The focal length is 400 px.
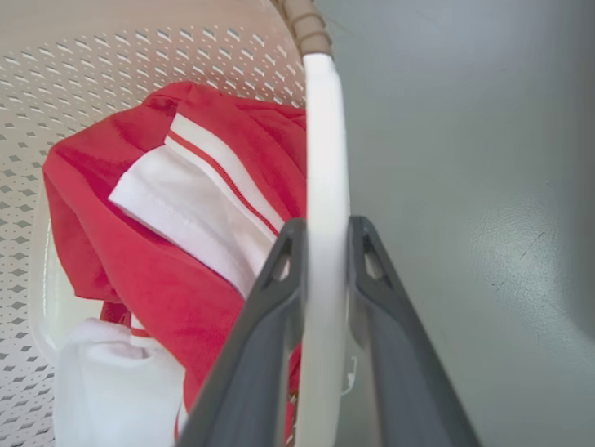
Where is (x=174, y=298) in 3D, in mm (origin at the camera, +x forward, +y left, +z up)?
(170, 51, -31)

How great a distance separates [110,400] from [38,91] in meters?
0.189

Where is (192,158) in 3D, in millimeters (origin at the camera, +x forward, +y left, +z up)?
(196, 51, 32)

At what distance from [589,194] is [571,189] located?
11 mm

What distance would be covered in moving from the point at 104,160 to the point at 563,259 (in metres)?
0.267

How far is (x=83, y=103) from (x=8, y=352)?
0.574 ft

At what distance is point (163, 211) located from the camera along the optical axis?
0.195 meters

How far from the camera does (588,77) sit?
23.8cm

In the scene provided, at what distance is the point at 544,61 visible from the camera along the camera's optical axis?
24.1 cm

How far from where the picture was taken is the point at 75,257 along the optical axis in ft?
0.727

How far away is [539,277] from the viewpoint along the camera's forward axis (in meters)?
0.238

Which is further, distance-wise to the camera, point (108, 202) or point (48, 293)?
point (48, 293)

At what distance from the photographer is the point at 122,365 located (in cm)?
18.3

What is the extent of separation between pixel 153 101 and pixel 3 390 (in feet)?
0.659

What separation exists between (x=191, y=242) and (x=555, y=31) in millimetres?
259

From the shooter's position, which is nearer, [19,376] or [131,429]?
[131,429]

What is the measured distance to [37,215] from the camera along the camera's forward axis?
310mm

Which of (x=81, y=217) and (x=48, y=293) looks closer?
(x=81, y=217)

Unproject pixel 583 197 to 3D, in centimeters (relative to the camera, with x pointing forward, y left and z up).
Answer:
(23.4, -17.4, 1.6)

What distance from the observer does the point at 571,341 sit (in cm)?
23.2

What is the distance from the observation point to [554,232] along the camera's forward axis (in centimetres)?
23.6
